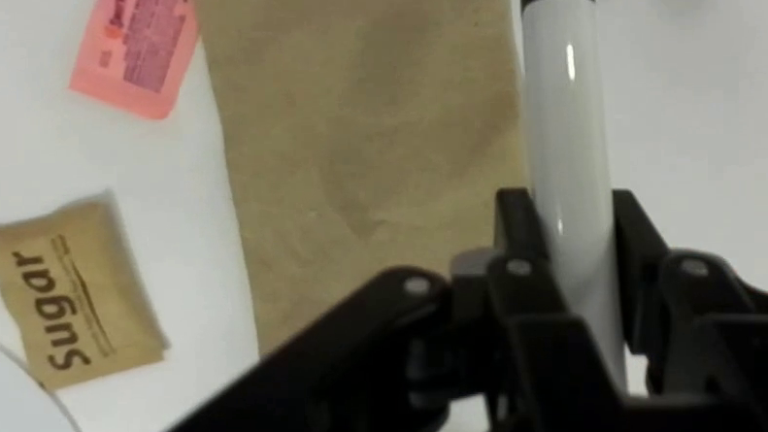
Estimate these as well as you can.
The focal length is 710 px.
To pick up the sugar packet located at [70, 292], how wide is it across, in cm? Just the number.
4.6
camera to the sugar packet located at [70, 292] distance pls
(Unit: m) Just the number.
0.252
